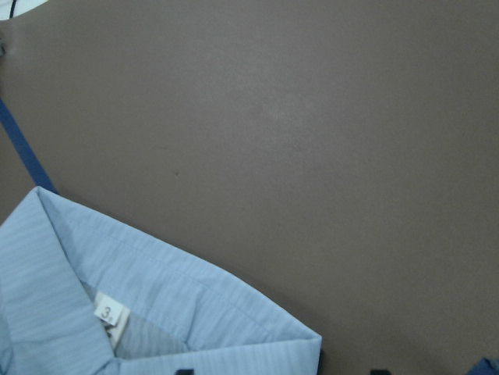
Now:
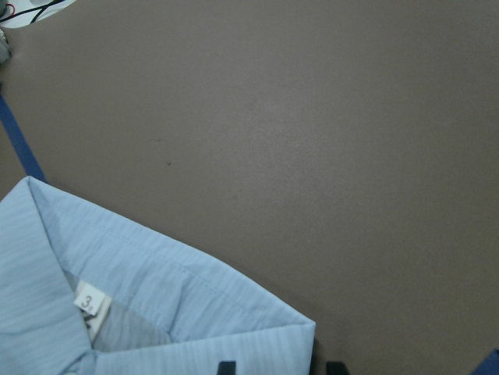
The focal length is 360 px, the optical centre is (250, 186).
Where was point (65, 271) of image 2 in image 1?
[82, 282]
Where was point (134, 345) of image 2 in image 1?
[154, 353]
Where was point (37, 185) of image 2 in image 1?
[48, 196]
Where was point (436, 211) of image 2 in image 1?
[436, 226]
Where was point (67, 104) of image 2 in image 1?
[68, 107]
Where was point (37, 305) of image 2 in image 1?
[59, 315]
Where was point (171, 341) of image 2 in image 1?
[189, 349]
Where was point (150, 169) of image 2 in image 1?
[158, 179]
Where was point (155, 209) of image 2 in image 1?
[165, 220]
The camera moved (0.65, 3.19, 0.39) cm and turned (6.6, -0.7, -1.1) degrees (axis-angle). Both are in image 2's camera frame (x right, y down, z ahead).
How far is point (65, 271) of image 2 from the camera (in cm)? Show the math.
Match in image 1: (82, 282)
Lens distortion: small
With the camera's turn undone = (82, 282) rotated by (-6.6, 0.7, 1.1) degrees = (79, 324)
Shift in y = 324 − 271 = 53 px
Pixels from centre = 324 − 186 = 138 px
Depth = (focal length × move down − pixels from centre × move ahead) / shift = (360 × 3.19 − 138 × 0.39) / 53 = (1148.4 − 53.82) / 53 = 1094.58 / 53 = 20.7 cm
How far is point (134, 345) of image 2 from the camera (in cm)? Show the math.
Match in image 1: (154, 353)
Lens distortion: small
With the camera's turn undone = (154, 353) rotated by (-6.6, 0.7, 1.1) degrees = (149, 404)
Shift in y = 404 − 345 = 59 px
Pixels from centre = 404 − 186 = 218 px
Depth = (focal length × move down − pixels from centre × move ahead) / shift = (360 × 3.19 − 218 × 0.39) / 59 = (1148.4 − 85.02) / 59 = 1063.38 / 59 = 18.0 cm
